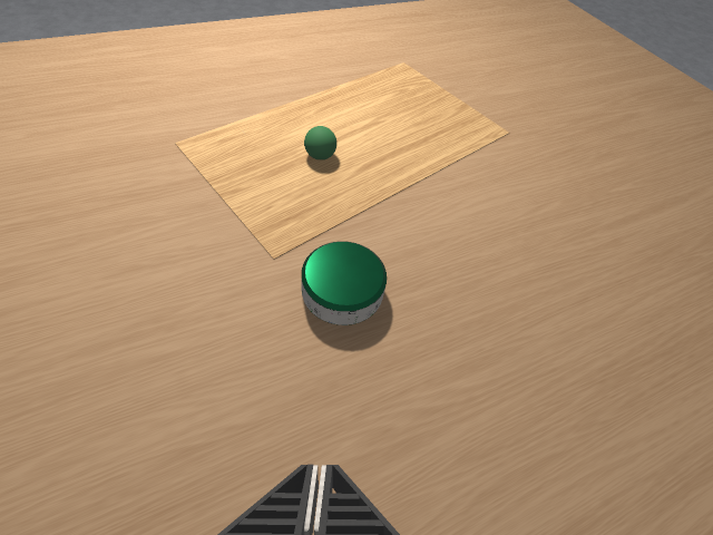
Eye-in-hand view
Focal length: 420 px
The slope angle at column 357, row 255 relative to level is 0°.
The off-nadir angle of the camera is 37°.
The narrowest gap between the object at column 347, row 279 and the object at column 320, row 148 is 15.3 cm.
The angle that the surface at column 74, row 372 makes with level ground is 0°.
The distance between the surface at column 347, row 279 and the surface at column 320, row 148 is 20.6 cm.
